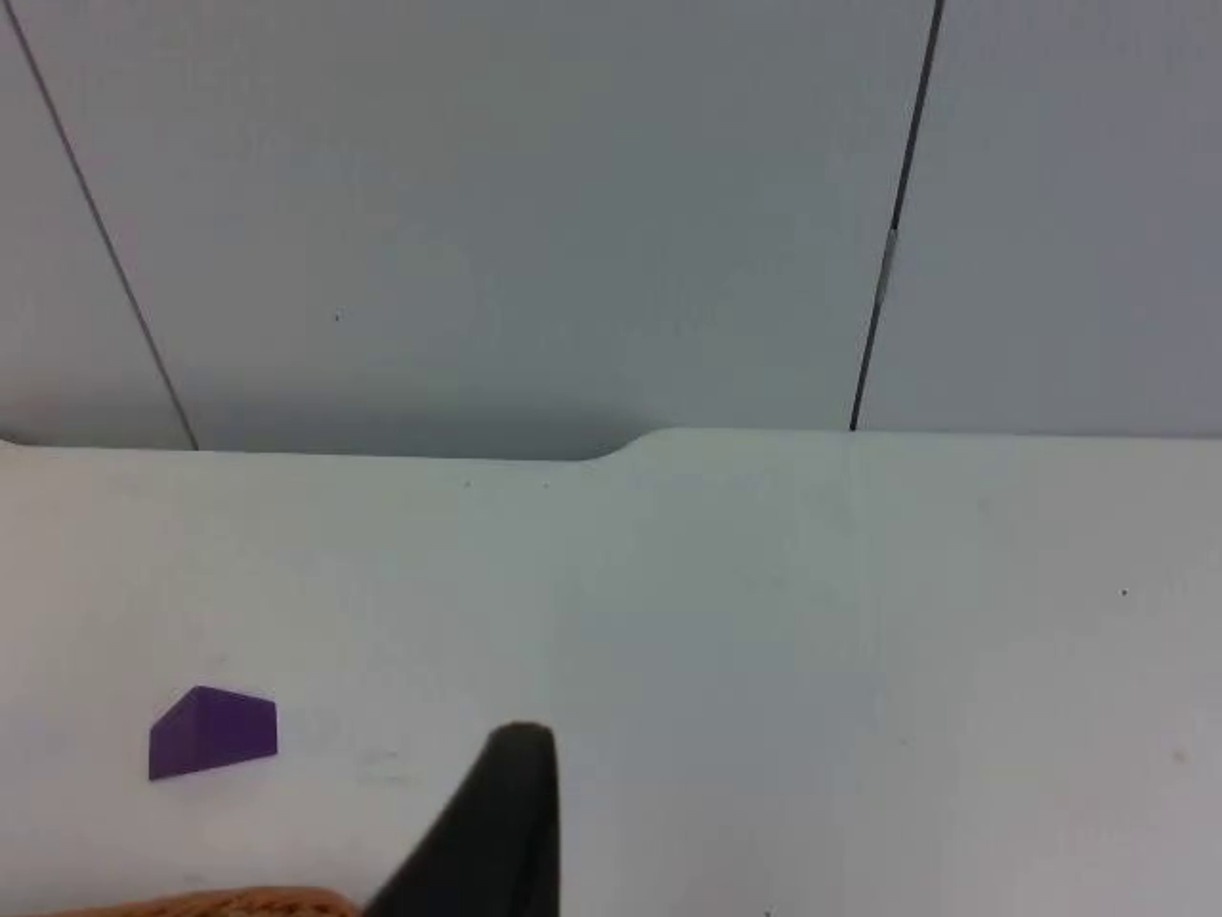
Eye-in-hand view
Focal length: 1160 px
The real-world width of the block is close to 3.9 centimetres.
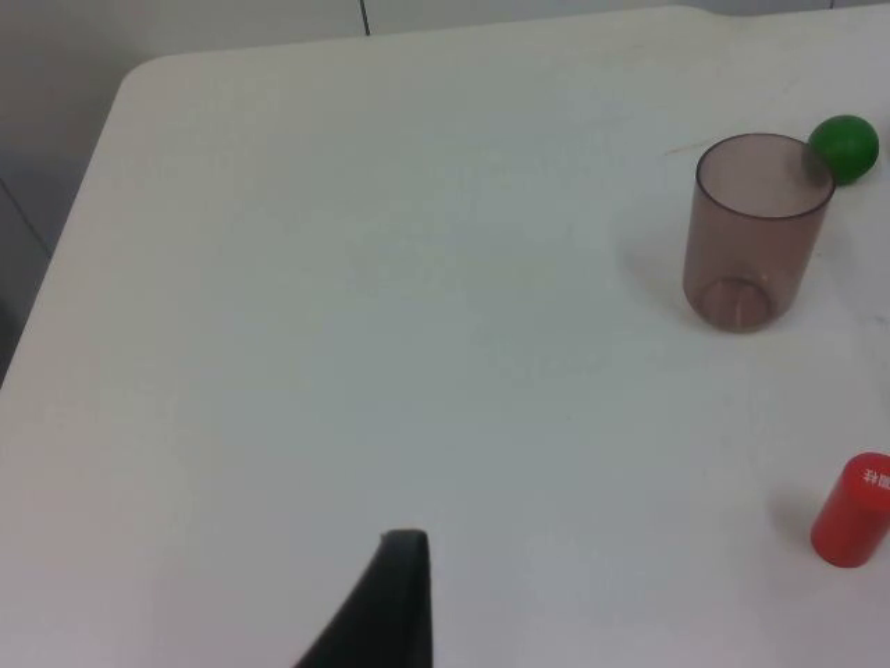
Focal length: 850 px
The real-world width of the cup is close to 6.5 centimetres.
